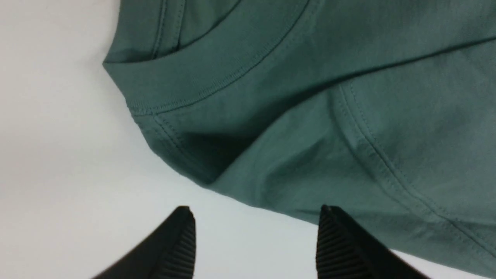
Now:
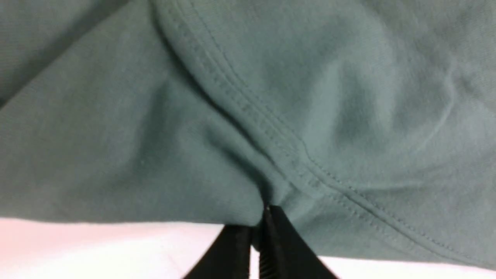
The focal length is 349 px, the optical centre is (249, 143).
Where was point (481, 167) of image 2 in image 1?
out of view
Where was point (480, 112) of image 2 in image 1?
out of view
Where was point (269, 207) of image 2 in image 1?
on the gripper
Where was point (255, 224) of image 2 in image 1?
on the gripper
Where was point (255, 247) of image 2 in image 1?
on the gripper
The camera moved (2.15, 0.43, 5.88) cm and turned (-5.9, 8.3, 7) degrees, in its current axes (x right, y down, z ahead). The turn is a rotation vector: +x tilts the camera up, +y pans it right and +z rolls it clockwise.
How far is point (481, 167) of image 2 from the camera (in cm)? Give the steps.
Same point in image 1: out of view, so can't triangulate
Depth ≈ 12.6 cm
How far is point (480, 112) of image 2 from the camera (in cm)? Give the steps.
Same point in image 1: out of view, so can't triangulate
Depth ≈ 11.6 cm
